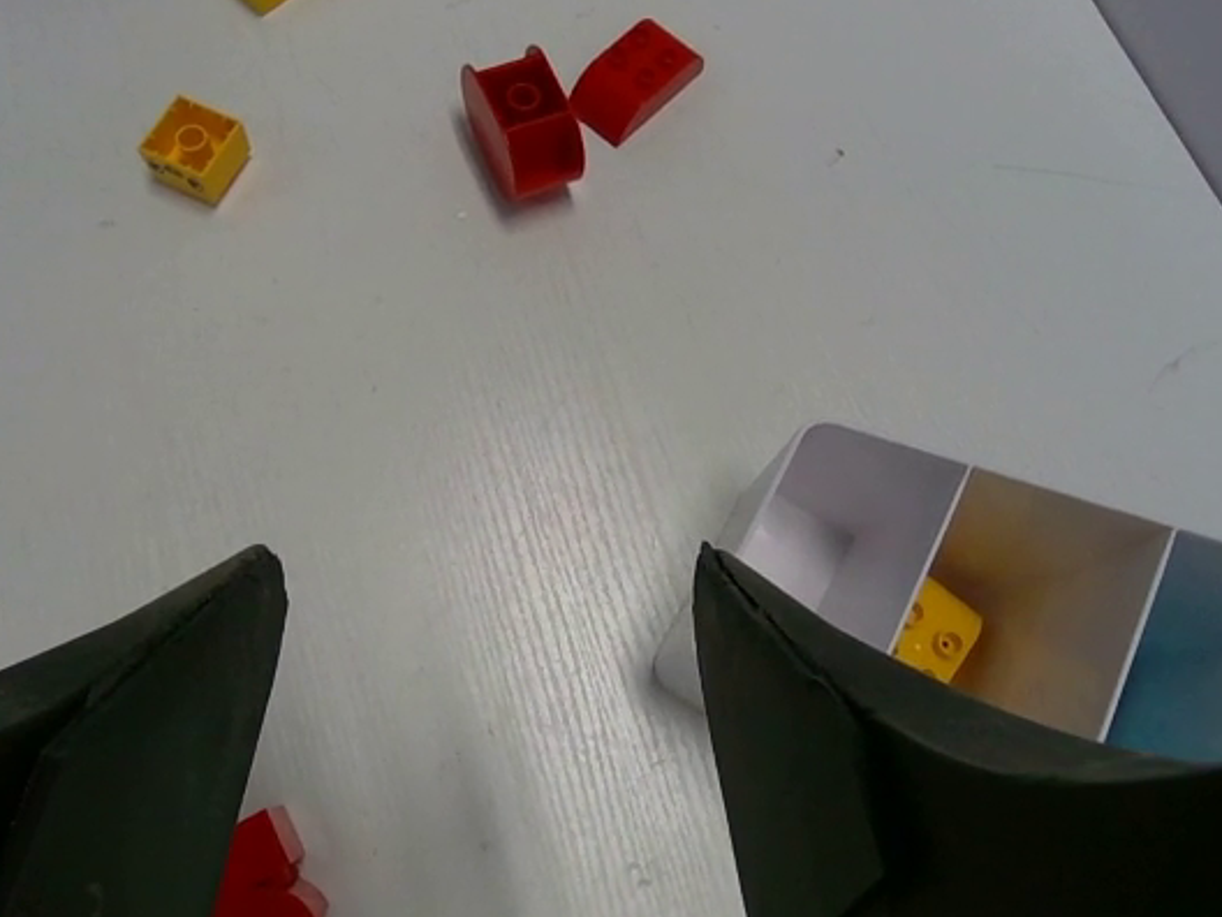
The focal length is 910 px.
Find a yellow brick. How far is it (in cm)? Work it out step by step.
Pixel: (197, 149)
Endpoints: (153, 128), (238, 170)
Span in pixels = √((238 - 153)² + (170 - 128)²) = 95 px
Physical span ≈ 3.8 cm
Depth = focal length · physical span / span in pixels = 910 · 3.8 / 95 = 36.4 cm
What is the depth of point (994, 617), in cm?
32.5
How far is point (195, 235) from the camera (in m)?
0.39
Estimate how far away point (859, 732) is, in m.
0.08
